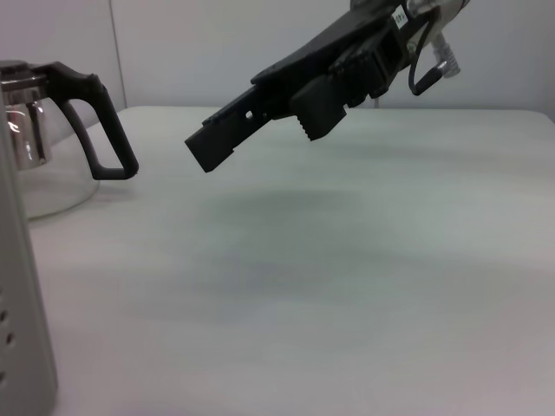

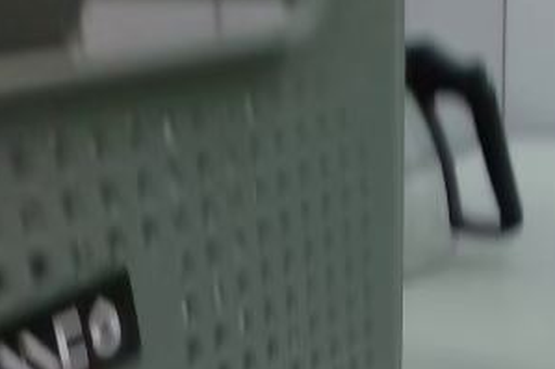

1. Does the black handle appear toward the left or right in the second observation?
right
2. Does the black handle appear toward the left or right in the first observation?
left
